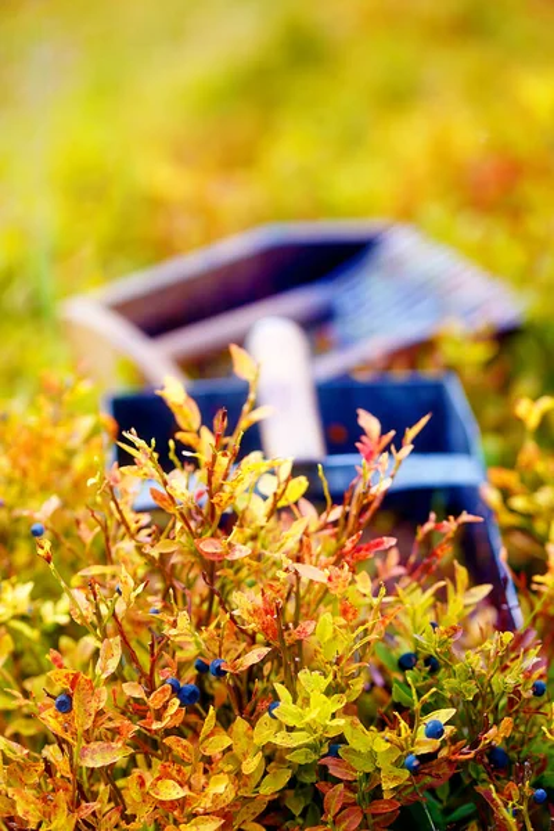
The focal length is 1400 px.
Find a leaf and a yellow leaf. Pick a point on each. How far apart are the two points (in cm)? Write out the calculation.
Leaf: pixel (83, 704), depth ≈ 57.9 cm
Yellow leaf: pixel (101, 754), depth ≈ 57.3 cm
Gap across the image ≈ 2.1 cm
Depth gap = 57.9 - 57.3 = 0.6 cm
Straight-line distance = sqrt(gap across the image^2 + depth gap^2) = sqrt(2.1^2 + 0.6^2) = 2.2 cm
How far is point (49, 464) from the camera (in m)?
0.810
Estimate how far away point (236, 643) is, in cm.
61.9
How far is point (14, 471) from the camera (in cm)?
78.5
